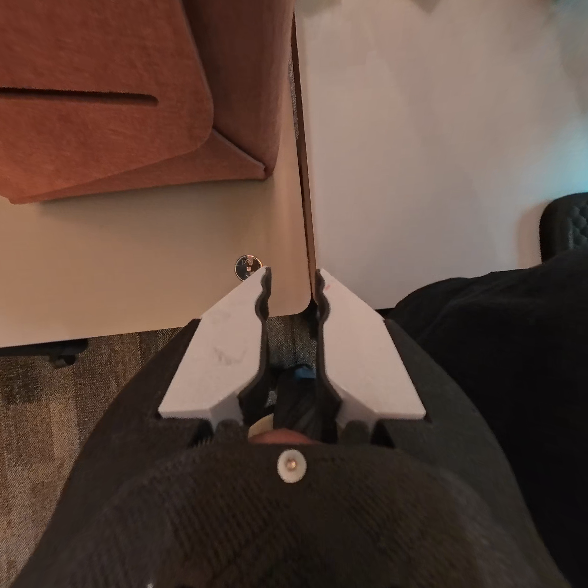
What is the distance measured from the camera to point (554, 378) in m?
0.111

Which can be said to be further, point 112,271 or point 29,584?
point 112,271

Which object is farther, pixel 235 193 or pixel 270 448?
pixel 235 193

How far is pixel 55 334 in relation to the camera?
0.923 feet

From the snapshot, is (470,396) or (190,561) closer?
(190,561)

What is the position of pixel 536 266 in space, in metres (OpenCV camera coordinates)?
(0.167, -0.019, 0.170)

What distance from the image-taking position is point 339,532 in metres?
0.042

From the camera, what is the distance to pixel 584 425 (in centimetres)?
9.7

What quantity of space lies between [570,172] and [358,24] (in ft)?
1.098

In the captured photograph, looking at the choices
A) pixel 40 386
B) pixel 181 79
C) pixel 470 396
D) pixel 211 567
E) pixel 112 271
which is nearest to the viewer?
pixel 211 567

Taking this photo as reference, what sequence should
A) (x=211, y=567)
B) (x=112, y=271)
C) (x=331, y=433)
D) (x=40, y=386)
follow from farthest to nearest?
(x=40, y=386) > (x=112, y=271) > (x=331, y=433) > (x=211, y=567)

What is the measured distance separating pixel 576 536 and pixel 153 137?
261 mm

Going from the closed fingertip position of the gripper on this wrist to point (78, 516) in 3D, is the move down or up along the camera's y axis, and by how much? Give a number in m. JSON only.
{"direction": "down", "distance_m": 0.057}

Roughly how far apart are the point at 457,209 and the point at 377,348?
0.312 m

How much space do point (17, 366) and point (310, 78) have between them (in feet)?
4.445

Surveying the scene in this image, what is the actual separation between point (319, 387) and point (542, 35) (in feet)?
1.797

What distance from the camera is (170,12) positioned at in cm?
8.5

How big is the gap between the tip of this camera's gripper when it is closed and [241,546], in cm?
12.6

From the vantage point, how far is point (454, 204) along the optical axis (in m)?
0.307

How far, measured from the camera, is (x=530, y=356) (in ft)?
0.411

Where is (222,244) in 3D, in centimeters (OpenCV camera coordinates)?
(-8.9, -6.1, 30.6)

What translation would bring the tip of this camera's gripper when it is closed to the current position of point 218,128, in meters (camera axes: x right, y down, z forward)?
(-0.059, -0.114, 0.040)

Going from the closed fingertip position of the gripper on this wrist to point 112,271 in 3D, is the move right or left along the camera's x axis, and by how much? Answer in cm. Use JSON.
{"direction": "left", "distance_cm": 21.2}

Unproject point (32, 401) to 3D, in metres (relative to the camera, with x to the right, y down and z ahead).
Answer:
(-0.997, 0.410, 0.942)

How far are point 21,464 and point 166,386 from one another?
1467 millimetres

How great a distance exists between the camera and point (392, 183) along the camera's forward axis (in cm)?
29.6

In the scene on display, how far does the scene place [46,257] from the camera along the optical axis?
0.279m
